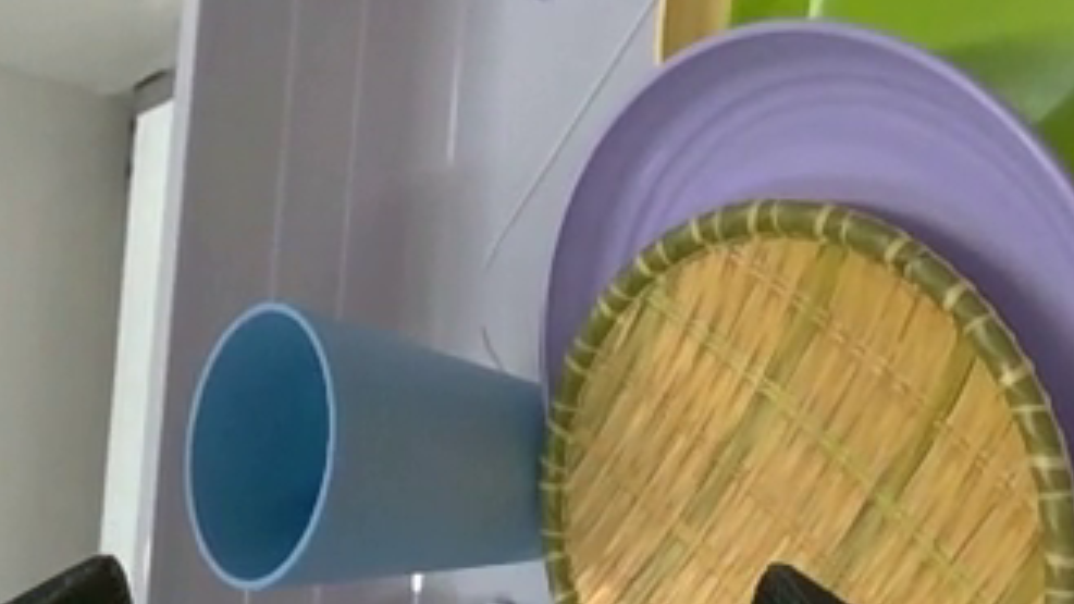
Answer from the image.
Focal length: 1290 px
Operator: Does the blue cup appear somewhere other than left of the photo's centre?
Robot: no
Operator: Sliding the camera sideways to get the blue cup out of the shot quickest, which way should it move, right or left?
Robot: right
